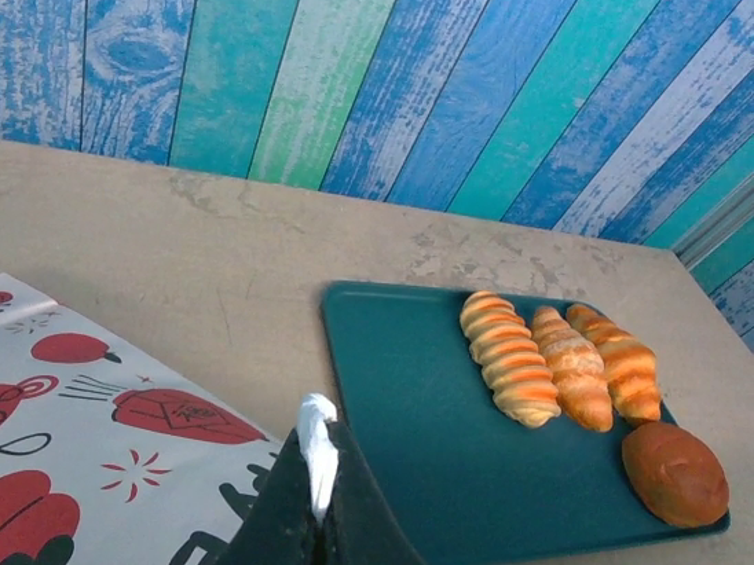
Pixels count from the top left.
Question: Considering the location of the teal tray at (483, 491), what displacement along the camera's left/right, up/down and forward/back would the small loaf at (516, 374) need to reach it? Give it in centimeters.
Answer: 4.6 left, 8.8 down and 5.1 back

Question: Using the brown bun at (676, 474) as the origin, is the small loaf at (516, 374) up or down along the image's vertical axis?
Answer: up

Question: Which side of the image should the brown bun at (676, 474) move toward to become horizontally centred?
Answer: left

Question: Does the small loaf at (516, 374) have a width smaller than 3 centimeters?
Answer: no

